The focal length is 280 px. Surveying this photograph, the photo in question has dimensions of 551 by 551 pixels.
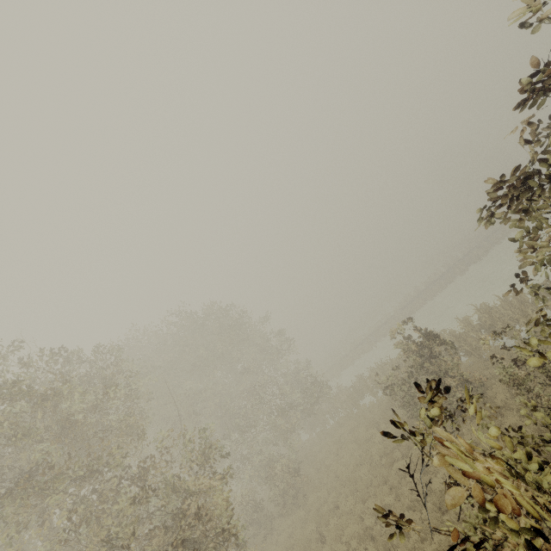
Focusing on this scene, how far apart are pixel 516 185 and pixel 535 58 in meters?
1.49

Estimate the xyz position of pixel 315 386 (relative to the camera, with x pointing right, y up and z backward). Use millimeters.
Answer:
(3235, -9011, -22266)

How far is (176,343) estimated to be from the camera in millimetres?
21938

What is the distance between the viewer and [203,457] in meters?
9.01

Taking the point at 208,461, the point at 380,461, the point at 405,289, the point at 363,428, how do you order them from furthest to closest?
the point at 405,289
the point at 363,428
the point at 380,461
the point at 208,461

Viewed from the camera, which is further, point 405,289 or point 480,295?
point 405,289

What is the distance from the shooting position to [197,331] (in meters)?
22.9

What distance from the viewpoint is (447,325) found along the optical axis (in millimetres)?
25000

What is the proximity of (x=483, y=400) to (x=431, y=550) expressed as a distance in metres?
5.29

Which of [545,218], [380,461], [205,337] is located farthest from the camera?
[205,337]

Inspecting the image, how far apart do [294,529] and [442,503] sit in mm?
8281

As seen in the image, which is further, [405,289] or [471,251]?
[405,289]

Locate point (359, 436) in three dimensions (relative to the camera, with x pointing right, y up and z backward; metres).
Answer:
(5.14, -9.83, -16.88)

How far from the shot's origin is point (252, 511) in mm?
15609

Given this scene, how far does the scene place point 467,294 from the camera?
28516mm

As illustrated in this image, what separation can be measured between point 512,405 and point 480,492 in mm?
12321

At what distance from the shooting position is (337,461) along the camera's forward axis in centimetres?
1666

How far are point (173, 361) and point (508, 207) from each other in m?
20.6

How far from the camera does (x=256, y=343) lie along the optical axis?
24.7 metres

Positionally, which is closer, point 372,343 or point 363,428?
point 363,428

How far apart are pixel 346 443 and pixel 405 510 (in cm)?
794

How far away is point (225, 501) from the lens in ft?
24.2
